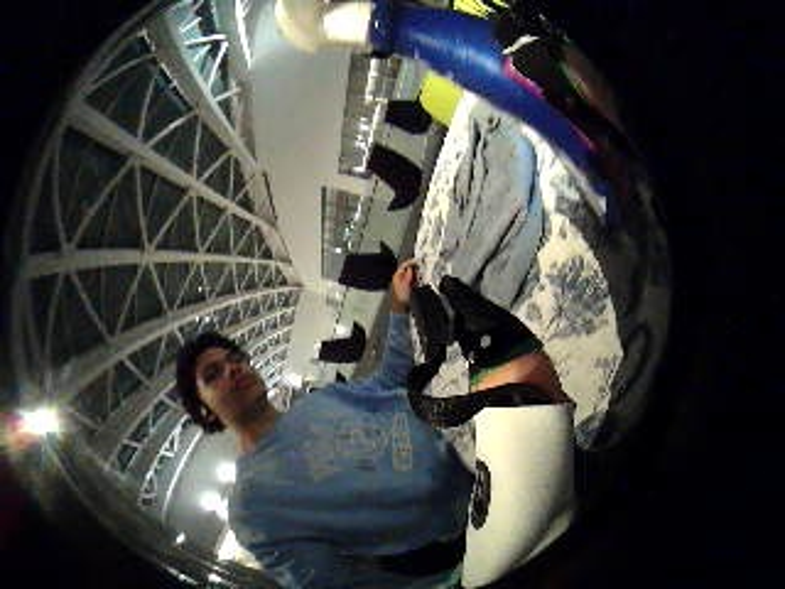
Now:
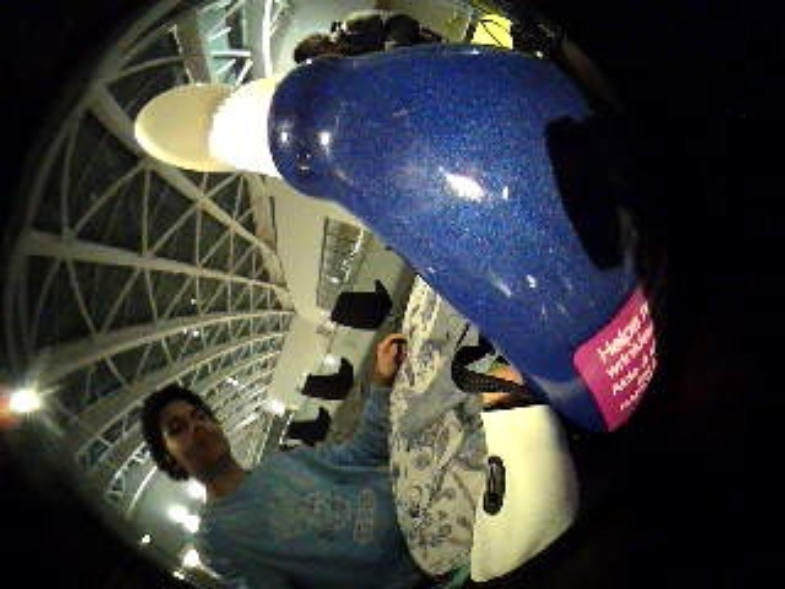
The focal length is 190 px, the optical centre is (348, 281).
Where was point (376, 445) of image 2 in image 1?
[401, 373]
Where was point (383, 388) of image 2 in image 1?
[402, 315]
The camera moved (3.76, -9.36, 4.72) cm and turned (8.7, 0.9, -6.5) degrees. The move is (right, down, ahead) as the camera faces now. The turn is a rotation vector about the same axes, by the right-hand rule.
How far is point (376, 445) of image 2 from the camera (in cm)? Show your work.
Same point in image 1: (401, 373)
Lens distortion: too large to triangulate
Depth by eye: about 40.0 cm
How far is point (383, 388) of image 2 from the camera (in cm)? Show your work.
Same point in image 1: (402, 315)
Lens distortion: too large to triangulate
Depth by eye: about 47.0 cm
